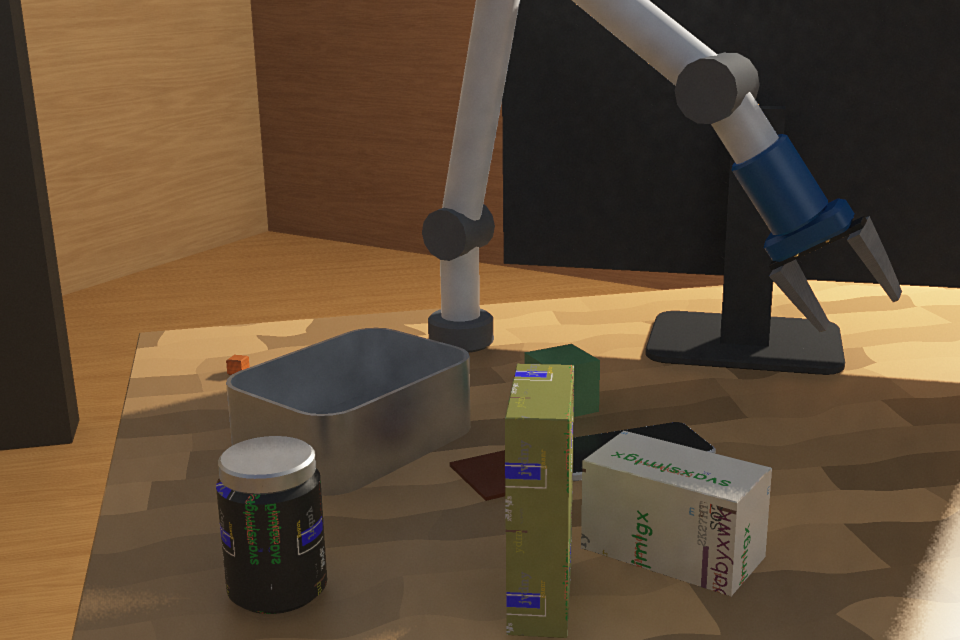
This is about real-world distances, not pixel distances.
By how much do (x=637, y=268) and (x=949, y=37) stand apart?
412 mm

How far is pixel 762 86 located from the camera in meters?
1.212

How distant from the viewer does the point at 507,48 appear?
1186 millimetres

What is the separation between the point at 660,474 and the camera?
821mm

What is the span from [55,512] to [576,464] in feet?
5.766

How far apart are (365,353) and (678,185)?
40.9 centimetres

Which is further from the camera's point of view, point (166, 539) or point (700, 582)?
point (166, 539)

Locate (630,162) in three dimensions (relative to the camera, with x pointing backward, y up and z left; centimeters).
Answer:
(-127.4, 18.1, -17.3)

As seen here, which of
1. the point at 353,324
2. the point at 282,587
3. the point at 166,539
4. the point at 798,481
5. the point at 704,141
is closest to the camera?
the point at 282,587

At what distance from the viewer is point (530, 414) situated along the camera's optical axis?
71.4 cm

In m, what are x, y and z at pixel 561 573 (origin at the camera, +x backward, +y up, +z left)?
(-0.741, -0.169, -0.054)

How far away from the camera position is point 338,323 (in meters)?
1.408

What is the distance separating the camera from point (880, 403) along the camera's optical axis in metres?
1.137

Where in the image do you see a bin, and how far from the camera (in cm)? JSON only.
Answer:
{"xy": [350, 383], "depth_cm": 115.7}

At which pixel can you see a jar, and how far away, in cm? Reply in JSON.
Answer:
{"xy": [271, 524], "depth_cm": 76.2}

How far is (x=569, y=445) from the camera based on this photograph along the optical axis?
71.5 cm

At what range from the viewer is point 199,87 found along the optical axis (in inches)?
171.24

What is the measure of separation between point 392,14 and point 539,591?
3693 millimetres
